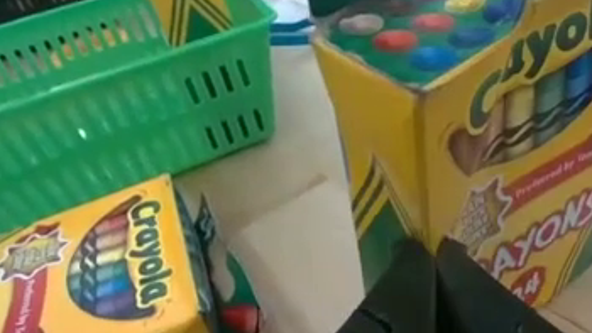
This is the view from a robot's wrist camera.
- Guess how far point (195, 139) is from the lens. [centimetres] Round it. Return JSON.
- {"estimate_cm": 24}
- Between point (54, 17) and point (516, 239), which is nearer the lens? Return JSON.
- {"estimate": "point (516, 239)"}
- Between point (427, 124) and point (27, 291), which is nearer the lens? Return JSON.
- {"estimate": "point (427, 124)"}
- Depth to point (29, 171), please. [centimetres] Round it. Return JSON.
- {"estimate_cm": 22}
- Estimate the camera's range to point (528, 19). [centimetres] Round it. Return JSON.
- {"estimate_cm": 8}
